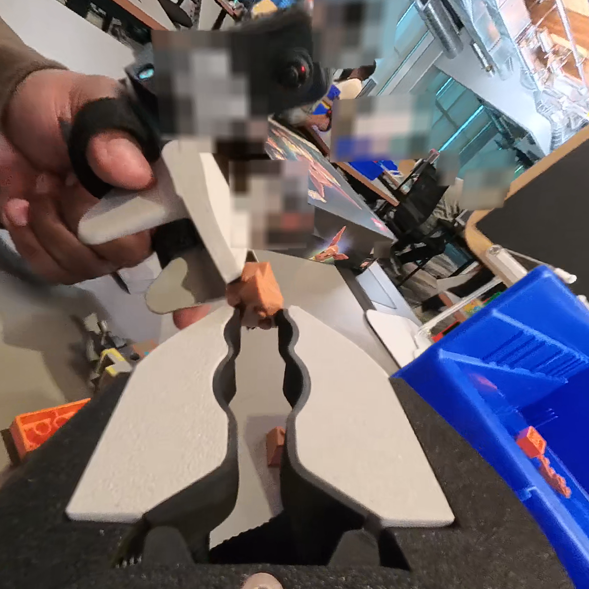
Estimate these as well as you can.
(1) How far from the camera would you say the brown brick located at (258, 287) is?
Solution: about 4.9 inches
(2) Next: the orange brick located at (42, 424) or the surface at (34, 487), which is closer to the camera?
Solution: the surface at (34, 487)
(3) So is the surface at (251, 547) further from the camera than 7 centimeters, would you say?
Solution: yes
